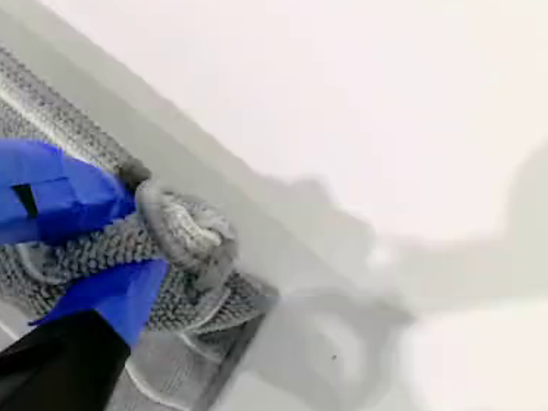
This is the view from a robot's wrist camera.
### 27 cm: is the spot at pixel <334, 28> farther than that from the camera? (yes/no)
no

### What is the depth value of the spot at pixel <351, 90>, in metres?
0.147 m

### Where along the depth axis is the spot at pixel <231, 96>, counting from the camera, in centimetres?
15.7 cm

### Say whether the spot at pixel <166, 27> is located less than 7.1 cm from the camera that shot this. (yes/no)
no

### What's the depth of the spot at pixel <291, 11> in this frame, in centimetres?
14.4 cm

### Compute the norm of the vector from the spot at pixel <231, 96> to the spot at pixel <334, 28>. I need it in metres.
0.030 m

